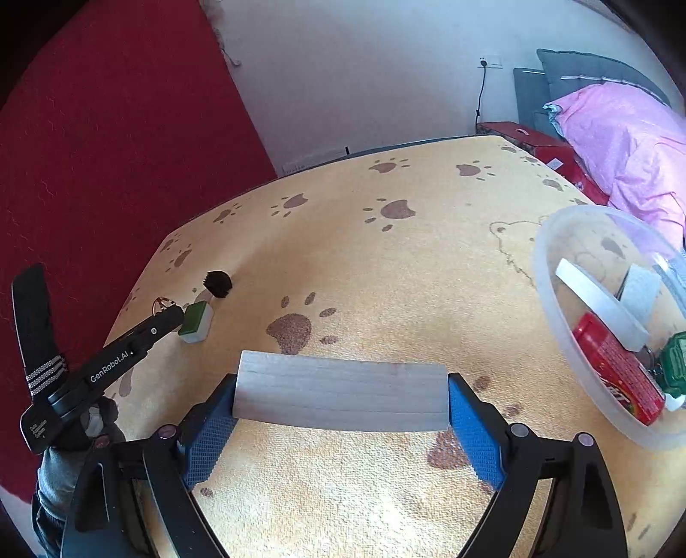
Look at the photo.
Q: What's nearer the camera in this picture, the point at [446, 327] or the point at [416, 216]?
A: point at [446, 327]
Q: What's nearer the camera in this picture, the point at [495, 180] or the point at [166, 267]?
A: point at [495, 180]
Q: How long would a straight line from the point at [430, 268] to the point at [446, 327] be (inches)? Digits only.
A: 2.3
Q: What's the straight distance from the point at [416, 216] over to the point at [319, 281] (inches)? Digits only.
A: 4.9
